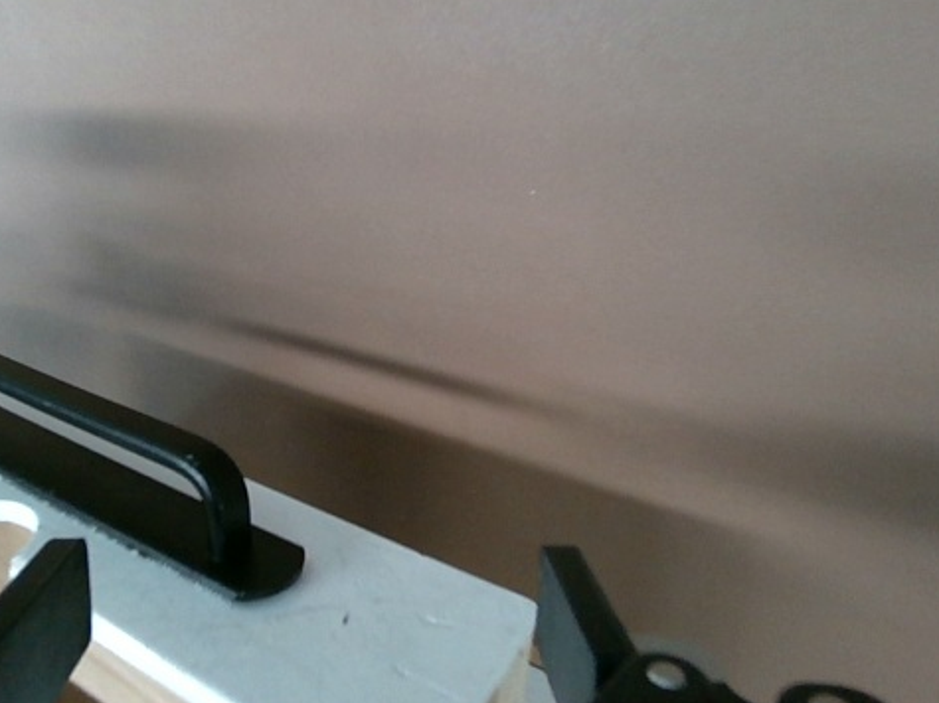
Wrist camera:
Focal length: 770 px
the handle at [188, 455] left/right of gripper	Left
depth of the handle at [188, 455]	220 millimeters
wrist image vertical delta from the gripper axis to the handle at [188, 455]	3 millimeters up
